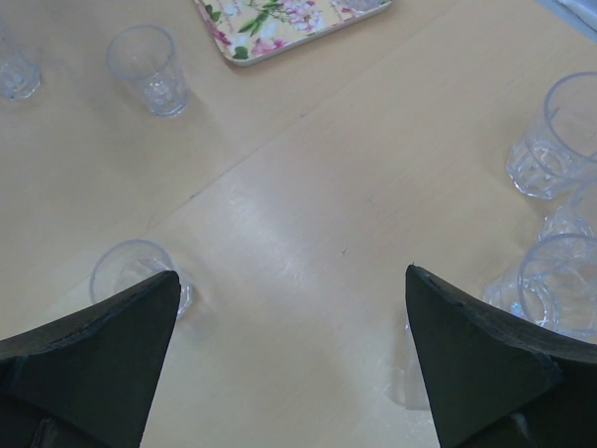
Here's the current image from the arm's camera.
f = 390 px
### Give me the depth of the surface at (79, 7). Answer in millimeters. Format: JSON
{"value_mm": 478}

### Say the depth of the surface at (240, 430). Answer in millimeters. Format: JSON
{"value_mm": 317}

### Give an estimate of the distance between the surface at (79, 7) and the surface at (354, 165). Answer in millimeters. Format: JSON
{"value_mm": 393}

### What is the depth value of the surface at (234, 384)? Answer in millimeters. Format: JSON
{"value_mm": 329}

